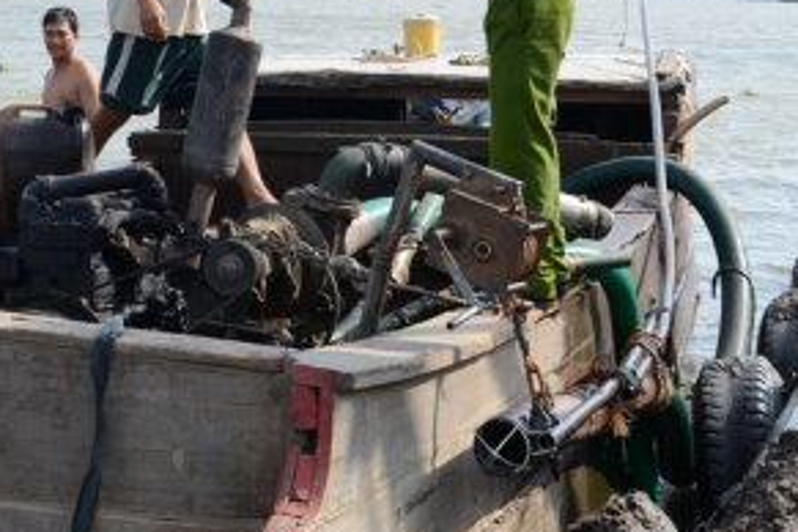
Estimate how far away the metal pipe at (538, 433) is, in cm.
473.4
